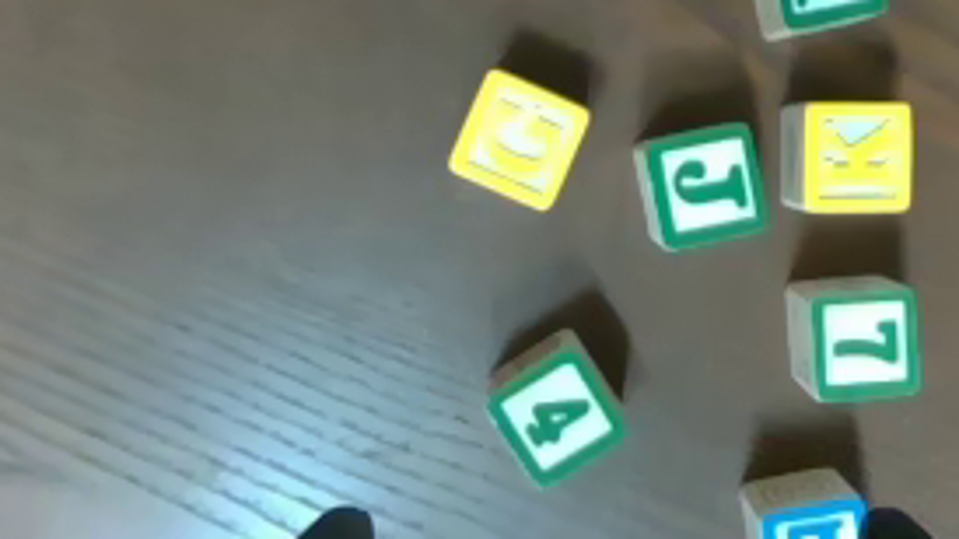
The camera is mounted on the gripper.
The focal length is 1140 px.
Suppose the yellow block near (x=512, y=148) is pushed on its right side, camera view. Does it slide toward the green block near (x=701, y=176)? no
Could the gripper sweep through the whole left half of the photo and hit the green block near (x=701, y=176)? no
